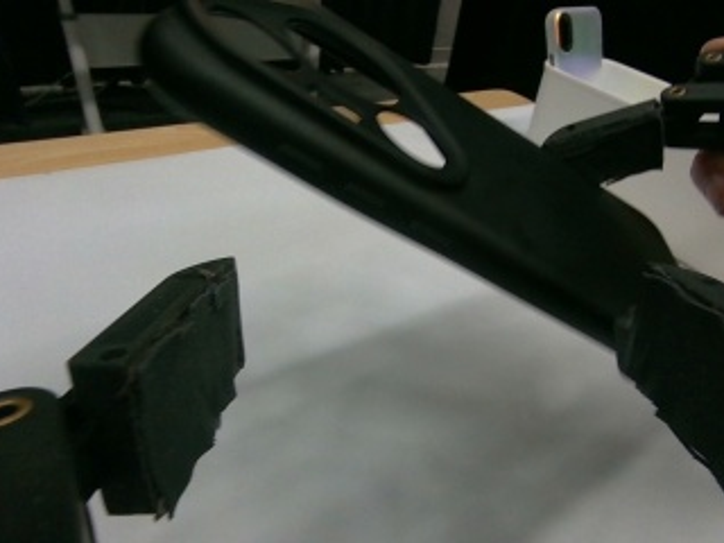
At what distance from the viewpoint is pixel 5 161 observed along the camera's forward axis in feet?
1.320

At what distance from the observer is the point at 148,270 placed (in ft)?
0.983

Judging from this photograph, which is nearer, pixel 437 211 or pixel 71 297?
pixel 437 211

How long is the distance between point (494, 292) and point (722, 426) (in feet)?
0.833

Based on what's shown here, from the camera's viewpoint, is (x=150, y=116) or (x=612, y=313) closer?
(x=612, y=313)

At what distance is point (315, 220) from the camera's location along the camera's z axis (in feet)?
1.182

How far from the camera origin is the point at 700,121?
0.148 m

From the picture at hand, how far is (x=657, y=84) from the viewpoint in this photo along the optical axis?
0.442 m

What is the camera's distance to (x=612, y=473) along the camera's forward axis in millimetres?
227

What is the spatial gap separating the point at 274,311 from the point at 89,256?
0.390ft

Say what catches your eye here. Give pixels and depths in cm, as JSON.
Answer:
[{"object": "case", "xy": [455, 184], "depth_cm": 10.4}]

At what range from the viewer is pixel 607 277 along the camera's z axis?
126 mm

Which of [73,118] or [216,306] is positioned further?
[73,118]

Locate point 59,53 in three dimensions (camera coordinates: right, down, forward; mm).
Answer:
(-892, -647, 1502)

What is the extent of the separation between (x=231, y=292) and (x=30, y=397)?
0.119ft

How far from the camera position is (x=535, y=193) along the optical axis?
5.13 inches

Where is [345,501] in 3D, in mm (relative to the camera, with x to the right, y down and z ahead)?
(-7, 95, 204)

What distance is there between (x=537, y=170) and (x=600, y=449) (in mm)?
166
